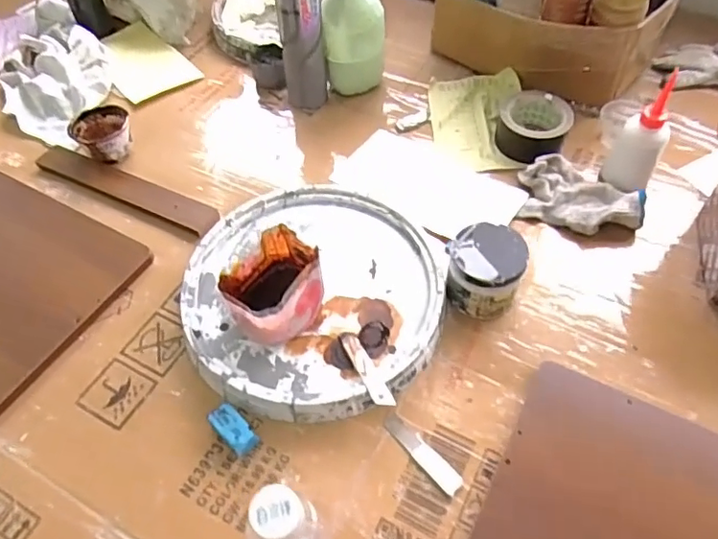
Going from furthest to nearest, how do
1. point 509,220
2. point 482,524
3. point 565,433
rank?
point 509,220 → point 565,433 → point 482,524

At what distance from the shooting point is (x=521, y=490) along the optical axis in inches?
20.35

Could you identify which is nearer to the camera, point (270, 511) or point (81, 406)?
point (270, 511)

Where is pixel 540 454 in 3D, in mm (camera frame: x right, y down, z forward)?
(175, 178, 536)

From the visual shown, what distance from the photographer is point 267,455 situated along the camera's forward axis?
55.0 cm

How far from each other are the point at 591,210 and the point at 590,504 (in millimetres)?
345

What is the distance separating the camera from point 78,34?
88.8 cm

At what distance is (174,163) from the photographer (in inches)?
30.76

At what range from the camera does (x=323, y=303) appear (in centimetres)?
62.1

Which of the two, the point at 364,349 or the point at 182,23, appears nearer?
the point at 364,349

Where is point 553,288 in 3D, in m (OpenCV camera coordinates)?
(0.233, 0.022, 0.665)

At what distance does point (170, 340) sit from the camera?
626 mm

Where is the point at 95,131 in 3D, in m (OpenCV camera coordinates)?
(-0.369, -0.192, 0.777)

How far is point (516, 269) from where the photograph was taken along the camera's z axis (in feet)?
1.911

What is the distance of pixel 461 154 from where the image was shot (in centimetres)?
77.9

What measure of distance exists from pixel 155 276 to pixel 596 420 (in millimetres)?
516

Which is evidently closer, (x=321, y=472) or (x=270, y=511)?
(x=270, y=511)

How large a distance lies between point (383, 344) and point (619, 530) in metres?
0.279

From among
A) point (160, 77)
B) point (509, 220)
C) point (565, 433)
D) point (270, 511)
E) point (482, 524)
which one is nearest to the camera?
point (270, 511)

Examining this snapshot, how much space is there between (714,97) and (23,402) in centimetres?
100.2

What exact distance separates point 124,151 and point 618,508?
28.76 inches

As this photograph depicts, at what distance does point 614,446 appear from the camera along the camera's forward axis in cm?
54.3

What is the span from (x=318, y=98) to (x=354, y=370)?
0.438m
